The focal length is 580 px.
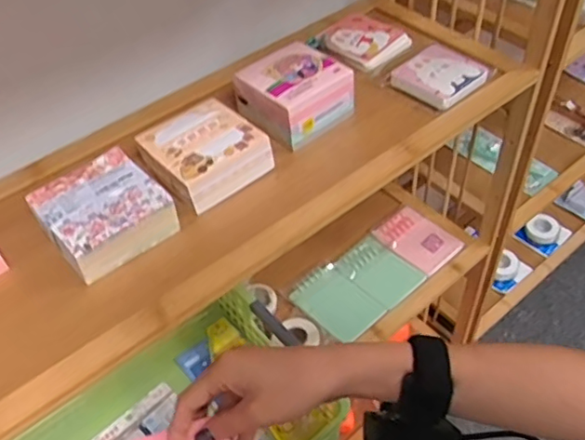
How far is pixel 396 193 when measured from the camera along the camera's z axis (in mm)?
865

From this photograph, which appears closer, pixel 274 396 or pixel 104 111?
pixel 274 396

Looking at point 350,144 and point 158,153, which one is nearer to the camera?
point 158,153

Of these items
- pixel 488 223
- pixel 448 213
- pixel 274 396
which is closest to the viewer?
pixel 274 396

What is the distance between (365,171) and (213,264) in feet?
0.495

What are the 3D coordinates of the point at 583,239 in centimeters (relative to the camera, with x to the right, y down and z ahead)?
(60.4, 4.0, 116.2)

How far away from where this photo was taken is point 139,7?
64.1cm

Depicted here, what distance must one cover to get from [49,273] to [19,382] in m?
0.088

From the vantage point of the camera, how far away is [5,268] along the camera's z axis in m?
0.451

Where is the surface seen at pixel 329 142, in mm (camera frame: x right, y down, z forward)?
(35, -72, 545)

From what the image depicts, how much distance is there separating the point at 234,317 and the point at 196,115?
0.280m

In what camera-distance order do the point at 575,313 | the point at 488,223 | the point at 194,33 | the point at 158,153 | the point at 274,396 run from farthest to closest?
the point at 575,313, the point at 488,223, the point at 194,33, the point at 158,153, the point at 274,396

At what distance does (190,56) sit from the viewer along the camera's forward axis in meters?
0.677

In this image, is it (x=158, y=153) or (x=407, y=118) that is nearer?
(x=158, y=153)

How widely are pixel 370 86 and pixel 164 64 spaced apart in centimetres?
24.6

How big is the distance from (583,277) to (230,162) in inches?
40.98

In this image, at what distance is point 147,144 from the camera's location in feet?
1.601

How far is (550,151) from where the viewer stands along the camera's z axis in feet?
3.244

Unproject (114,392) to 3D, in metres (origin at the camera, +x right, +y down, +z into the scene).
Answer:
(-0.205, 0.200, 0.683)

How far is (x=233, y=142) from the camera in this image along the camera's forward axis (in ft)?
1.565

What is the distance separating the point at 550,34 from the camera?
0.556 metres

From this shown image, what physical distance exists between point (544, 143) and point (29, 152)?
0.801 metres

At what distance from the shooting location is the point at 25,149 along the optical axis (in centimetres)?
69.4
